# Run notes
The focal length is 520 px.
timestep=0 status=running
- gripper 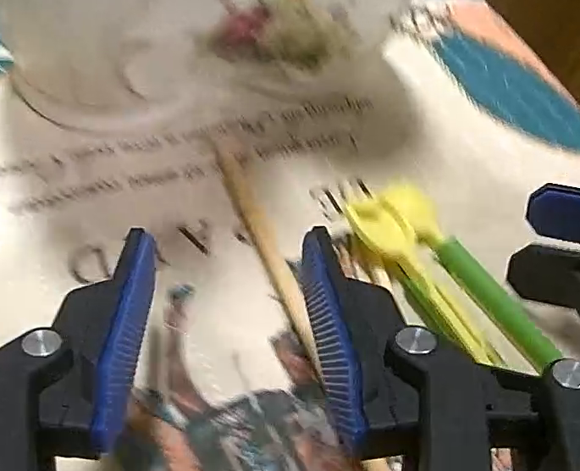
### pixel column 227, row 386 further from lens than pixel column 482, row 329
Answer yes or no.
No

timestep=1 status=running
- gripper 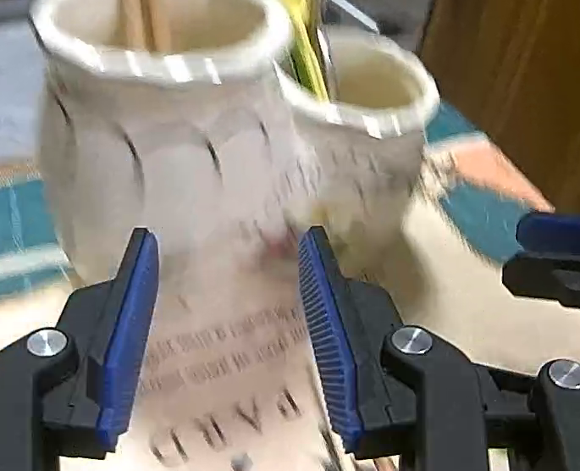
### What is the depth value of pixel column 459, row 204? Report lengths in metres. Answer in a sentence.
The distance between the camera and pixel column 459, row 204 comes out to 0.320 metres.

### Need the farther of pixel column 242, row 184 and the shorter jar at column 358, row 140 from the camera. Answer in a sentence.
Between the shorter jar at column 358, row 140 and pixel column 242, row 184, the one that lies farther from the camera is the shorter jar at column 358, row 140.

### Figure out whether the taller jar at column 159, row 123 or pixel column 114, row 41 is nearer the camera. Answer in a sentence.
Of pixel column 114, row 41 and the taller jar at column 159, row 123, the shallower in depth is the taller jar at column 159, row 123.

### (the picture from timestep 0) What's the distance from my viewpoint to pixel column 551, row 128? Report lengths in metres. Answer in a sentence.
The camera is separated from pixel column 551, row 128 by 0.254 metres.

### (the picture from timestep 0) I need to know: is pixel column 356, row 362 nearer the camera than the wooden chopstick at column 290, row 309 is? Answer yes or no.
Yes

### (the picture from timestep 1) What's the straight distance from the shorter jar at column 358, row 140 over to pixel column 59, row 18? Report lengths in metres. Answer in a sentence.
The Euclidean distance from the shorter jar at column 358, row 140 to pixel column 59, row 18 measures 0.118 metres.

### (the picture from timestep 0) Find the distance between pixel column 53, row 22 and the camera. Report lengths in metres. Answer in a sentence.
Pixel column 53, row 22 is at a depth of 0.127 metres.

